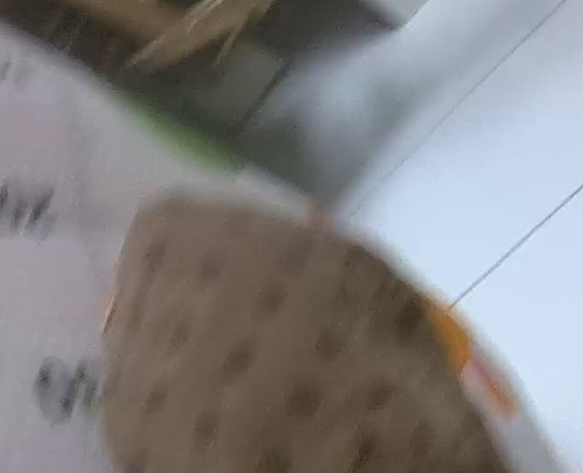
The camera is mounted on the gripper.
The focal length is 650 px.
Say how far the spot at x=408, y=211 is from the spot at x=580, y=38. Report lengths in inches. Best guess: 18.1 in.
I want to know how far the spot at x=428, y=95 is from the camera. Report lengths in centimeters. Its depth is about 133.1 cm.
